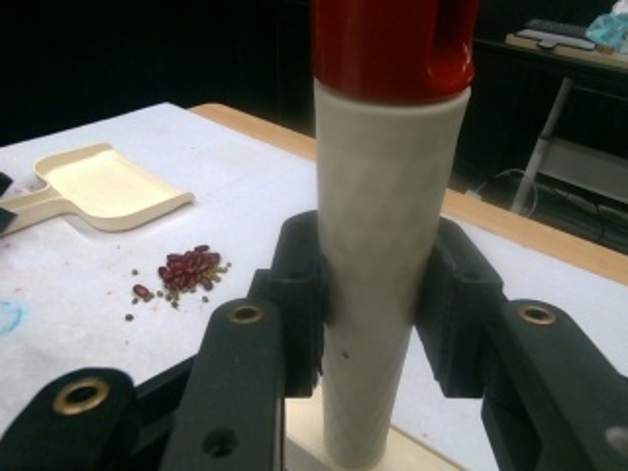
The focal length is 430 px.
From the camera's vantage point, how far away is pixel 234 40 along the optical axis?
5.059 ft

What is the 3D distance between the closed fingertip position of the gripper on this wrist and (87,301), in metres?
0.309

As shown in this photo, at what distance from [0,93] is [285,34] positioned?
2.810ft

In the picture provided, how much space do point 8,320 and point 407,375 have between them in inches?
11.73

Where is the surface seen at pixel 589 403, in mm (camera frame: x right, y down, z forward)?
(34, 21, 51)

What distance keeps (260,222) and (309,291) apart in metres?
0.382

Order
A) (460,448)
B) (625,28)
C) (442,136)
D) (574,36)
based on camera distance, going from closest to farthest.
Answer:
1. (442,136)
2. (460,448)
3. (625,28)
4. (574,36)

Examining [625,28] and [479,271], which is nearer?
[479,271]

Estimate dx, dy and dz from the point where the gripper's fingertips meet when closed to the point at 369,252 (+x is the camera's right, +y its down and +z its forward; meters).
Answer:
(-0.004, -0.003, -0.035)

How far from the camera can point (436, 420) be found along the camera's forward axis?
10.93 inches

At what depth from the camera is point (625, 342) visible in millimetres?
340

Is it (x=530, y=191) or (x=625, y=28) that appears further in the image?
(x=530, y=191)

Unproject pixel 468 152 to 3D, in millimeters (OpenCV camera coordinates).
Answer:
(673, -364, 1829)

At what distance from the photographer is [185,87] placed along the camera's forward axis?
1.451 m

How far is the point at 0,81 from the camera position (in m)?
1.001

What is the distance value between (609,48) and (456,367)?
131.5 cm

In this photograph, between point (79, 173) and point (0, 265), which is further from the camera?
point (79, 173)

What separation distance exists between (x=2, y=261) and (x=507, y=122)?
168.1 cm

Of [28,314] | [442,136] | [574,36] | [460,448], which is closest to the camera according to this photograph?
[442,136]

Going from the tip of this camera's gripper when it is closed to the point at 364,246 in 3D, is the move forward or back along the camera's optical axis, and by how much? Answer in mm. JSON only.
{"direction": "back", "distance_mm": 35}

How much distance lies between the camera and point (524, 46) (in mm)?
1035

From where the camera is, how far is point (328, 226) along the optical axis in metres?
0.079

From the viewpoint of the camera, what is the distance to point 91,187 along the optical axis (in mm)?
489

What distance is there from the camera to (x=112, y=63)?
1.216 meters

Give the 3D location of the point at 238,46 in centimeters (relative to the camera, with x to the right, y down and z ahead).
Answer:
(-27.1, -68.5, 155.0)

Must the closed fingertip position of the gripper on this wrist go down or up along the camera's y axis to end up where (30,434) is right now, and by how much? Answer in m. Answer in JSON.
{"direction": "down", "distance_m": 0.018}
